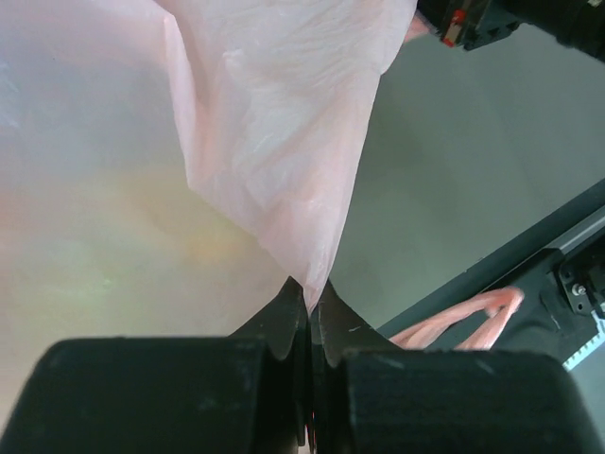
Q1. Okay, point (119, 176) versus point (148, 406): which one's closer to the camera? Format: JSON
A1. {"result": "point (148, 406)"}

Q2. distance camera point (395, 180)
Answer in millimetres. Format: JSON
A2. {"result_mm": 347}

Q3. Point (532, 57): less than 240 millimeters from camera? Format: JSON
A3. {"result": false}

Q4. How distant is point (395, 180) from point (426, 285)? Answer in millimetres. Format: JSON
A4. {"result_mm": 108}

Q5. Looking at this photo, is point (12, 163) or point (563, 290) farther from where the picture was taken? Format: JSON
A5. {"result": "point (563, 290)"}

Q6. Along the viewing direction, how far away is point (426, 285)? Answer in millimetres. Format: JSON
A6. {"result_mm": 362}

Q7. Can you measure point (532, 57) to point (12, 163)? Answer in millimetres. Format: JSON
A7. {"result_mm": 491}

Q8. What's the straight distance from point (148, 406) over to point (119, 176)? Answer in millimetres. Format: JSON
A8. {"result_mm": 278}

